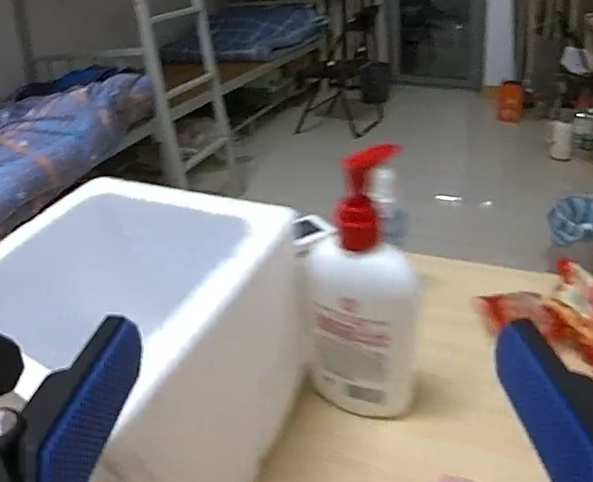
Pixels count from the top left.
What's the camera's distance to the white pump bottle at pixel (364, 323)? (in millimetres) 290 mm.
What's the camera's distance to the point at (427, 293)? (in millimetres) 458 mm.
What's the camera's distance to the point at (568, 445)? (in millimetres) 72 mm.
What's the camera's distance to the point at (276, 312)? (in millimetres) 278 mm.
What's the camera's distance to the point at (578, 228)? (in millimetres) 1354 mm.
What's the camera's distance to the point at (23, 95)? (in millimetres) 2042 mm.
